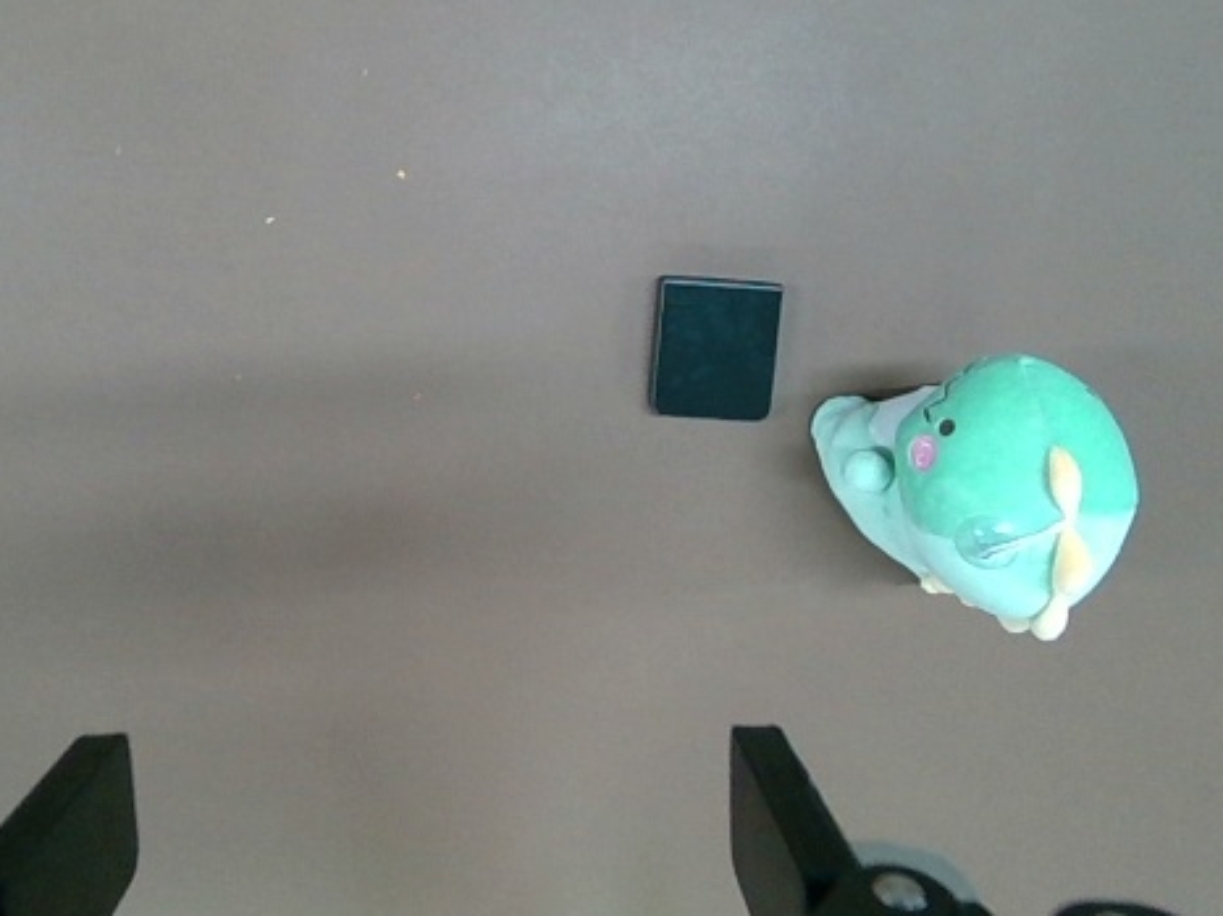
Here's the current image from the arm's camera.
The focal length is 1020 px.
the phone width estimate (cm)	7.5
closest to lens, the dinosaur or the phone	dinosaur
